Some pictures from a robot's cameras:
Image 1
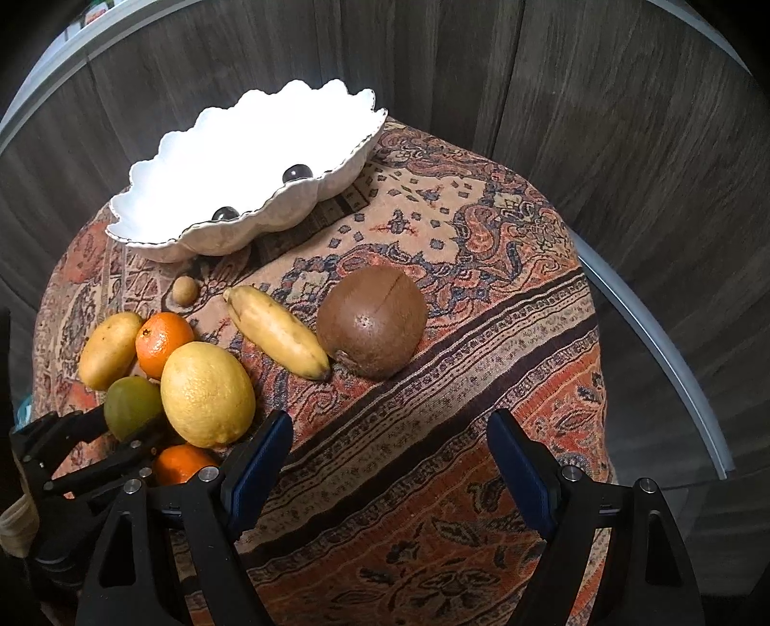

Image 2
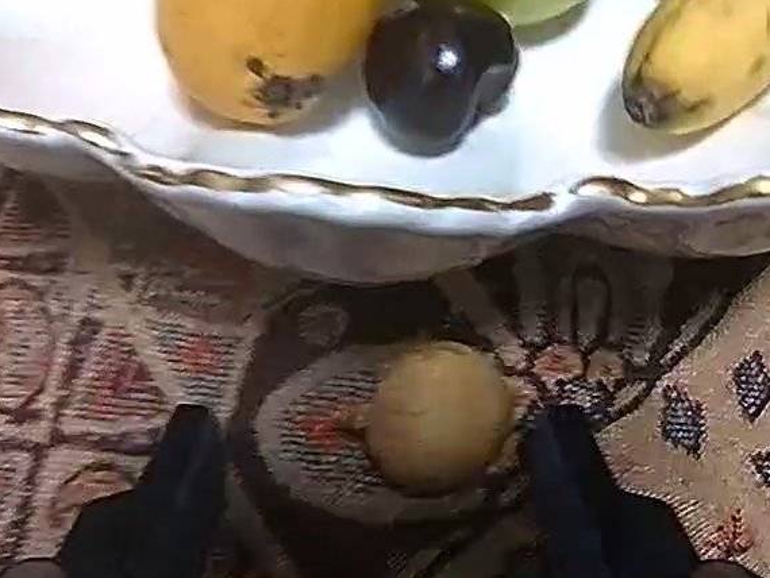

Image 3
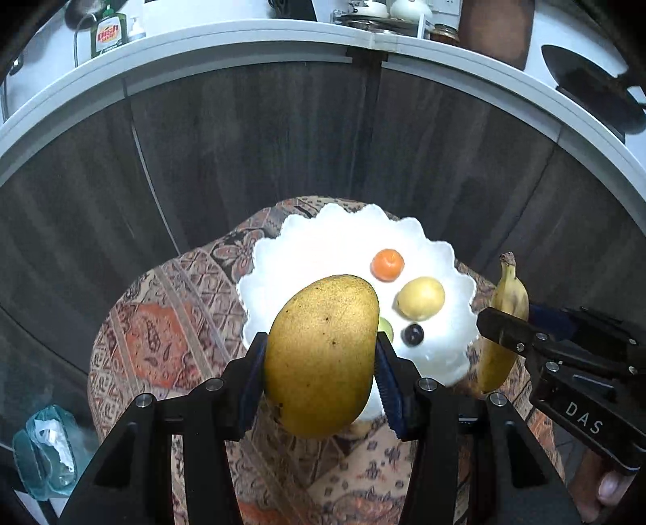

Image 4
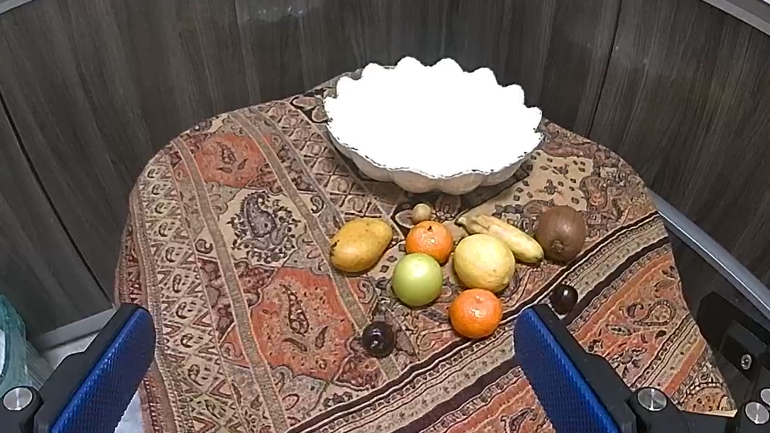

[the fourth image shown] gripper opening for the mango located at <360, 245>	0.05m.
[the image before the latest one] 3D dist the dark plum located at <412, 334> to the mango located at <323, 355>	0.22m.
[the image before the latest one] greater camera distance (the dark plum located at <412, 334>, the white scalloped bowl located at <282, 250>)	The white scalloped bowl.
